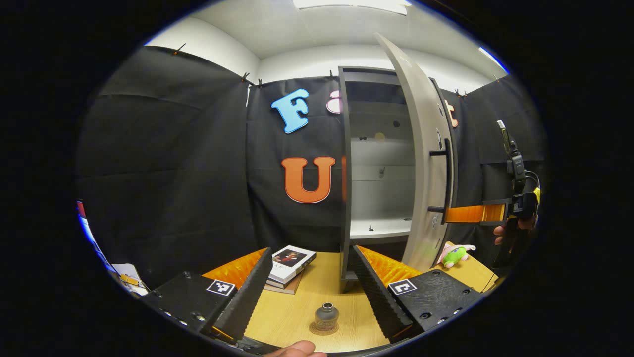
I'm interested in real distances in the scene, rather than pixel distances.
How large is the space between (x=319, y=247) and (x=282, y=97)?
1125mm

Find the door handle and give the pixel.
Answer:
[446, 173]

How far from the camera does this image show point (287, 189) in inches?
35.26

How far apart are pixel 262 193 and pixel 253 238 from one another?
0.347 m

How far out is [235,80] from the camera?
0.737m

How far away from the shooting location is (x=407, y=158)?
63.1 cm

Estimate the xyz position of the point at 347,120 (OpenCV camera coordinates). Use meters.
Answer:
(0.086, -0.186, 0.395)

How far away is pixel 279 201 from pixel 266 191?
0.348 feet

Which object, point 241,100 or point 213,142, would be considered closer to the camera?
point 213,142

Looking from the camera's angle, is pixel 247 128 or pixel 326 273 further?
pixel 247 128

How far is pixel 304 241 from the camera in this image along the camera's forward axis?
0.889m

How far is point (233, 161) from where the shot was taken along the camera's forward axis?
0.806 meters

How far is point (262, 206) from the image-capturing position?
36.17 inches

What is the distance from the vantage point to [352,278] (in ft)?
1.400

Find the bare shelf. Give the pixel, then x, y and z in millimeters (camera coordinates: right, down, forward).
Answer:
[379,228], at (202, 174, 454)

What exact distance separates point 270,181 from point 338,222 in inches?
18.71

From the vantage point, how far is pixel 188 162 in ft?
1.806

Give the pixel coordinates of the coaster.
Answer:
(322, 332)

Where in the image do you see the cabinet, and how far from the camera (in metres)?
(379, 178), 0.648 metres

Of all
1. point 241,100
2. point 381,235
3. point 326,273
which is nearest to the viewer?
point 381,235

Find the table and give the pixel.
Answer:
[297,313]

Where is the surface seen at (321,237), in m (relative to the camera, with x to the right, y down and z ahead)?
(0.032, 0.373, 0.866)
